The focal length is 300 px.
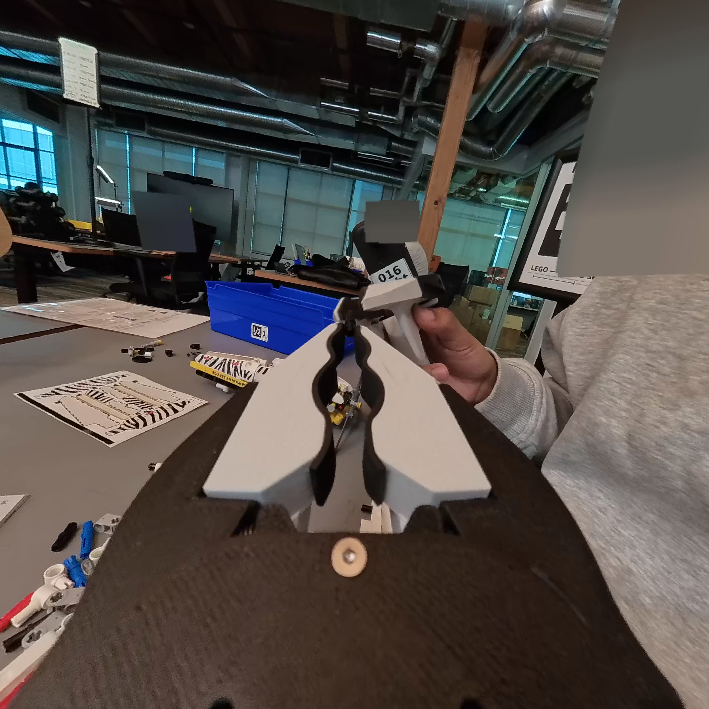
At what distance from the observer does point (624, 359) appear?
229 mm

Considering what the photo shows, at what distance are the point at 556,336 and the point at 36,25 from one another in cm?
678.4

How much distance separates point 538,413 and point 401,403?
268 mm

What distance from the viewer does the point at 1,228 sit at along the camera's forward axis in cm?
33.5

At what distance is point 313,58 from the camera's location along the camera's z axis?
352.2cm

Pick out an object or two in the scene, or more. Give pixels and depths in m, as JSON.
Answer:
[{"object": "blue bin", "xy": [276, 318], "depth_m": 0.554}, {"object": "zebra-striped lego model", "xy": [230, 368], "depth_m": 0.353}, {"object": "sticker sheet", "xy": [111, 403], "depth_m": 0.316}, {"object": "grey sleeve", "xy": [521, 405], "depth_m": 0.291}, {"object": "grey table", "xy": [76, 452], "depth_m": 0.242}, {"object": "small yellow assembly", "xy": [341, 406], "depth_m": 0.337}]

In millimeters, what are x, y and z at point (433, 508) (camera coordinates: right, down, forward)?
(17, 32, 62)

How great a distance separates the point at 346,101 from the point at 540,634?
207.62 inches

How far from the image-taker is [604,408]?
0.760 ft

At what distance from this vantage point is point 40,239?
1876 mm

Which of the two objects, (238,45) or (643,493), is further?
(238,45)

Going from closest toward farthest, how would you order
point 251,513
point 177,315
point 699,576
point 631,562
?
point 251,513 → point 699,576 → point 631,562 → point 177,315

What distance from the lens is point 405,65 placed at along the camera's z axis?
10.975 ft

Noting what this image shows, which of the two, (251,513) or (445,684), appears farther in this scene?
(251,513)

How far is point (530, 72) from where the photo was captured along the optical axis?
216.8 cm

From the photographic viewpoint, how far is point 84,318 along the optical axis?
0.558 m

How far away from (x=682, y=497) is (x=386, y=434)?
22.1 cm

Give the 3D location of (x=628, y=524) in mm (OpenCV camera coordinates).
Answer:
(183, 114, 198)
